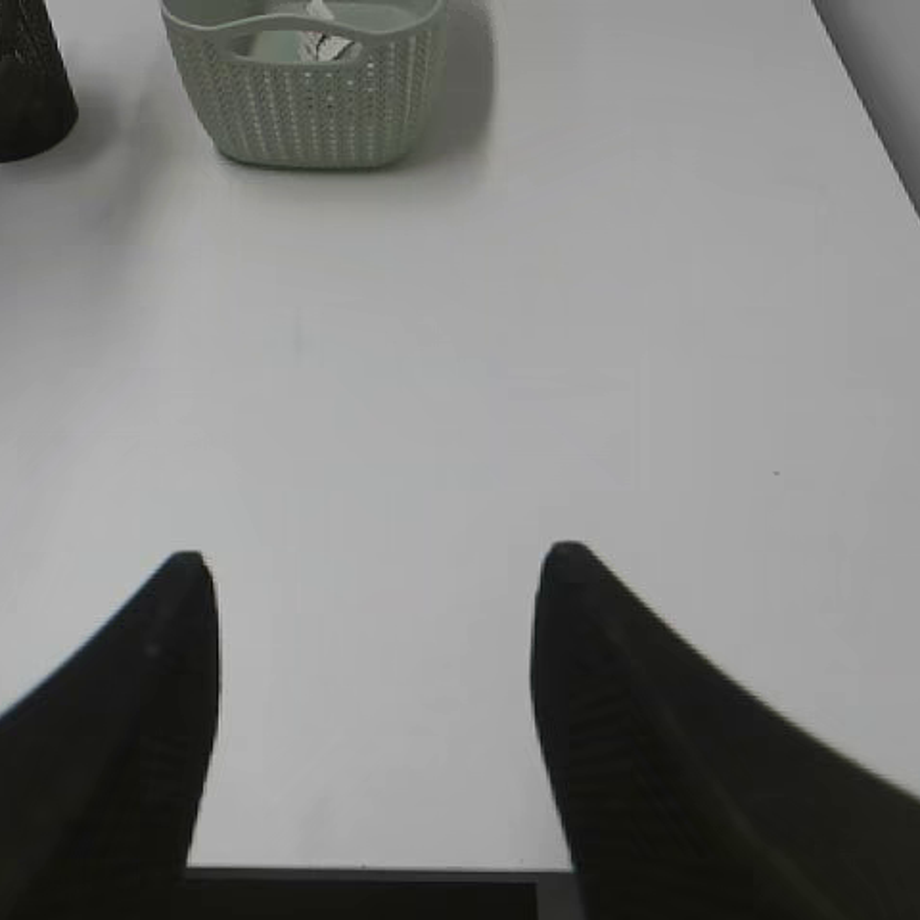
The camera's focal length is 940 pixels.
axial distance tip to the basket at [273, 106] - 413 mm
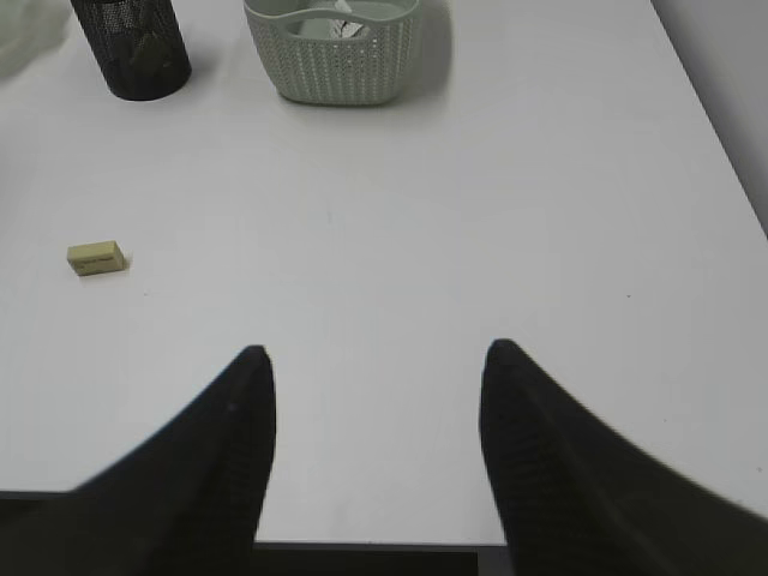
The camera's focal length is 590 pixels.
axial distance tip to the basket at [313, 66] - 413 mm
